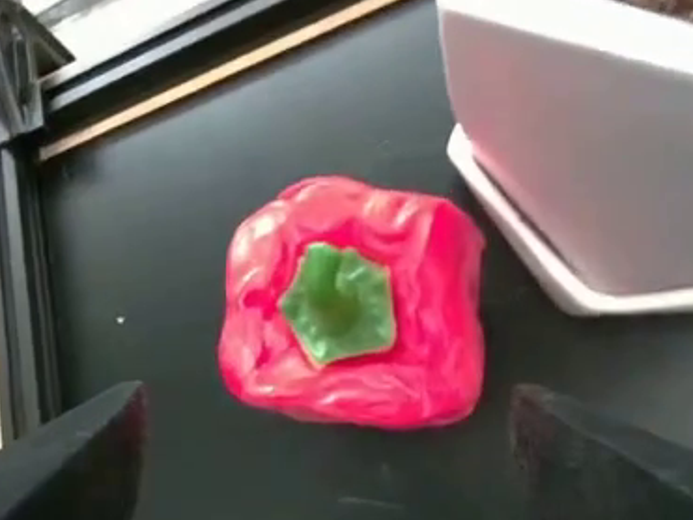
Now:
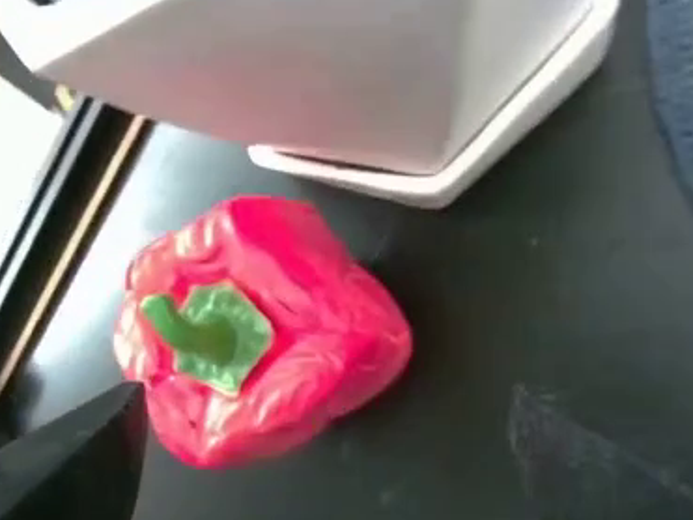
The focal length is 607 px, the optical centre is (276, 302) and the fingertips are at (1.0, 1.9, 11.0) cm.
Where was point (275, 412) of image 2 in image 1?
[341, 405]
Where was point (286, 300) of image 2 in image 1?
[427, 326]
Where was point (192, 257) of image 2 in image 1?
[372, 225]
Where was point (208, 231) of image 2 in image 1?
[404, 213]
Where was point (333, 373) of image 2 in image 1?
[417, 413]
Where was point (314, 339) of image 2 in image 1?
[421, 374]
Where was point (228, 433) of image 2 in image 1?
[287, 392]
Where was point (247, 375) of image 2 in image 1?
[341, 358]
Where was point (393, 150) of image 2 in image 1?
[587, 250]
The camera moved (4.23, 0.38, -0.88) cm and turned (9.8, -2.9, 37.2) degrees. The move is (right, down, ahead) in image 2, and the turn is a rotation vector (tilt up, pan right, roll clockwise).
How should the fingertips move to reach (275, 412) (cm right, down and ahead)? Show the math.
Match in image 1: (341, 405)
Lens distortion: small
Without the rotation = (341, 405) rotated by (-9.8, 2.9, -37.2) degrees = (458, 436)
Shift in x = 458 - 275 = 183 px
Pixels from centre = 458 - 276 = 182 px
Depth = (focal length * move right - pixels from centre * move ahead) / shift = (607 * 4.23 - 182 * (-0.88)) / 183 = (2567.61 - (-160.16)) / 183 = 2727.77 / 183 = 14.9 cm
Right of the camera = (x - centre x) * depth / focal length = (275 - 276) * 14.9 / 607 = 0.0 cm
Down from the camera = (y - centre y) * depth / focal length = (412 - 302) * 14.9 / 607 = 2.7 cm
Offset = (right, down, depth) - fingertips = (0.0, 2.7, 14.9) - (1.0, 1.9, 11.0) = (-1.0, 0.8, 3.9) cm
Would closing now pinch that exact spot? no
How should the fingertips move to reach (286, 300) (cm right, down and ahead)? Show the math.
Match in image 1: (427, 326)
Lens distortion: small
Without the rotation = (427, 326) rotated by (-9.8, 2.9, -37.2) degrees = (476, 316)
Shift in x = 476 - 286 = 190 px
Pixels from centre = 476 - 276 = 200 px
Depth = (focal length * move right - pixels from centre * move ahead) / shift = (607 * 4.23 - 200 * (-0.88)) / 190 = (2567.61 - (-176)) / 190 = 2743.61 / 190 = 14.4 cm
Right of the camera = (x - centre x) * depth / focal length = (286 - 276) * 14.4 / 607 = 0.2 cm
Down from the camera = (y - centre y) * depth / focal length = (300 - 302) * 14.4 / 607 = 0.0 cm
Offset = (right, down, depth) - fingertips = (0.2, 0.0, 14.4) - (1.0, 1.9, 11.0) = (-0.8, -1.9, 3.4) cm
Would closing now pinch that exact spot? no
